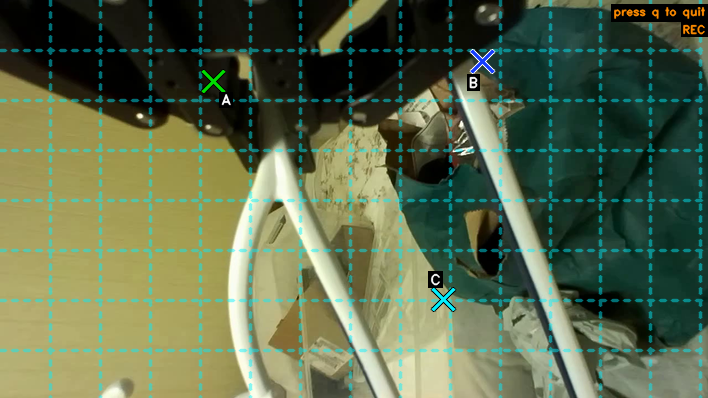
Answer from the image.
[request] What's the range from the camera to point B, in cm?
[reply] roughly 41.0 centimeters
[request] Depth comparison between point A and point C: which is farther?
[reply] point C
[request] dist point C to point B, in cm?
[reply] roughly 33.8 centimeters
